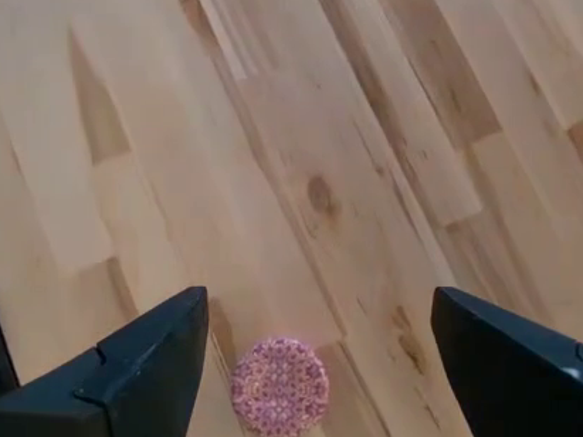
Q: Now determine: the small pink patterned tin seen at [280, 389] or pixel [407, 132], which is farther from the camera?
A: pixel [407, 132]
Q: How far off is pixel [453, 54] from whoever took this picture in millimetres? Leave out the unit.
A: 366
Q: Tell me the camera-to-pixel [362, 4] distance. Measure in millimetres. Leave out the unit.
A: 372
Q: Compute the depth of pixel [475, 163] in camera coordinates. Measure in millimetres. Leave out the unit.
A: 351
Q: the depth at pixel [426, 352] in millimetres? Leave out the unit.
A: 326
